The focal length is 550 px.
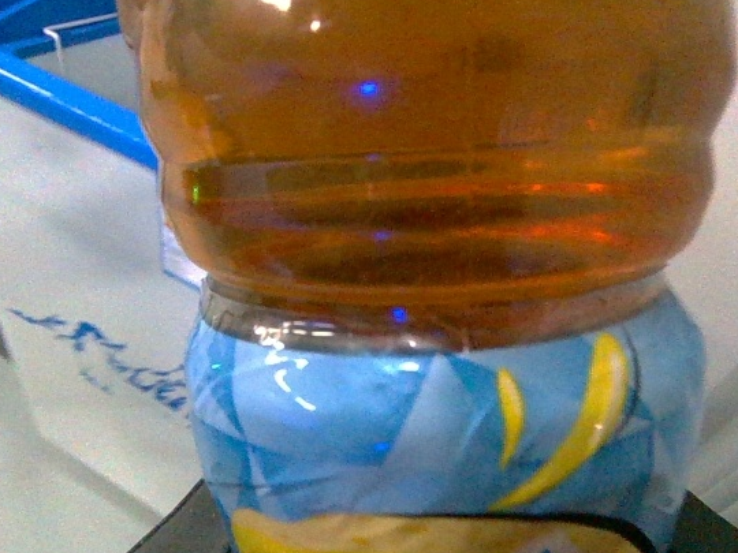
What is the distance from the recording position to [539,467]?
72mm

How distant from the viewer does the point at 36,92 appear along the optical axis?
40.9cm

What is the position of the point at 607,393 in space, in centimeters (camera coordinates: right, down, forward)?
(3.9, 1.9, 8.9)

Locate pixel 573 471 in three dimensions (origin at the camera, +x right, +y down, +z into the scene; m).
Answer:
(0.027, 0.026, 0.073)

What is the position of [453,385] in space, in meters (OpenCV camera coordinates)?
(0.012, 0.016, 0.079)

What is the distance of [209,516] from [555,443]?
0.153 feet

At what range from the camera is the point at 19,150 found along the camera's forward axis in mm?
449

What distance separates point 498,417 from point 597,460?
1.5 cm

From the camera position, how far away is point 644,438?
0.08m

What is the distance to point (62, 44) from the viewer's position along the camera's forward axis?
540 mm

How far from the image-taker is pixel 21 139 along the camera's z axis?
44.2 cm

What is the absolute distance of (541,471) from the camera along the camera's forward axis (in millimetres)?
72

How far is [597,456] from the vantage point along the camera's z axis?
75 millimetres

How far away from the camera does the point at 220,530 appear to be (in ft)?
0.21
